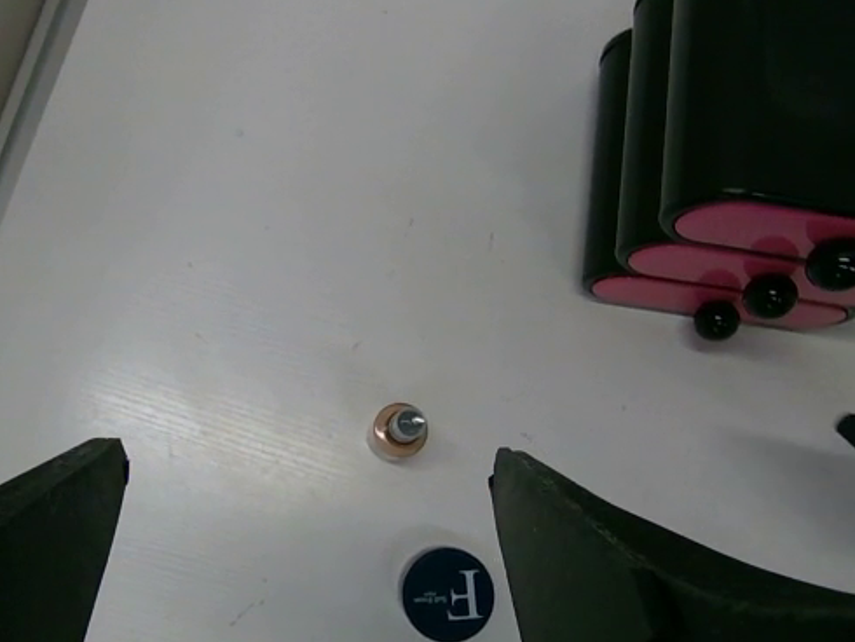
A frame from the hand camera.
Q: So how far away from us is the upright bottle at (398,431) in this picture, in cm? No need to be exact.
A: 42 centimetres
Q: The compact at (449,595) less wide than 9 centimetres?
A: yep
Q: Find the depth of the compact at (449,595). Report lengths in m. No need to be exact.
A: 0.46 metres
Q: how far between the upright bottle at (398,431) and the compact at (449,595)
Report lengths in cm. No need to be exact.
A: 13 centimetres
